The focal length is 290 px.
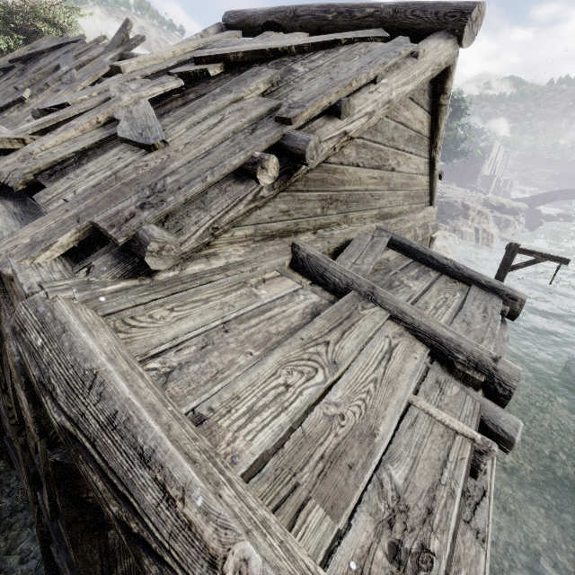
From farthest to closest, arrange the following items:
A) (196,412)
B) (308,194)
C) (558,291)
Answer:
(558,291) > (308,194) > (196,412)

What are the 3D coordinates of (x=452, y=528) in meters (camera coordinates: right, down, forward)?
(0.76, 1.12, 1.33)

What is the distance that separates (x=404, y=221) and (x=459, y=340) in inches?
168

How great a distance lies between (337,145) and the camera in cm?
281

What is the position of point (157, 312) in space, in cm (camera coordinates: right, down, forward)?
(-86, 16, 191)

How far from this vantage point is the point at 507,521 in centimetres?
735

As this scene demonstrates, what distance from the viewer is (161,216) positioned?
74.4 inches

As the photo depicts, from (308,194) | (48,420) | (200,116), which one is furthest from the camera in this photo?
(308,194)

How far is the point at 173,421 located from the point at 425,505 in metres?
1.26

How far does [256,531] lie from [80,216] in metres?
2.10

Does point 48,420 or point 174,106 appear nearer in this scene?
point 48,420

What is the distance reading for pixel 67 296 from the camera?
5.24ft

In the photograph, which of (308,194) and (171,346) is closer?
(171,346)

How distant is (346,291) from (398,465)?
154cm

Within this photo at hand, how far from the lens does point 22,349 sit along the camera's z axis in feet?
4.73

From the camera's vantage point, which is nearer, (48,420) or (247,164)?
(48,420)

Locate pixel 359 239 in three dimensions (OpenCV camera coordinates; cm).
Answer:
(96, -64, 383)

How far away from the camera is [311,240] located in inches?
133

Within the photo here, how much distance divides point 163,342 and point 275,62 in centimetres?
382

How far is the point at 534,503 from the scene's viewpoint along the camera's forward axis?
25.6 ft

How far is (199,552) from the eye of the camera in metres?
0.92

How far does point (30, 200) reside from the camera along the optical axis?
2682mm

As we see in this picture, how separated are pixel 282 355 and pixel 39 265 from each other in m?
1.63
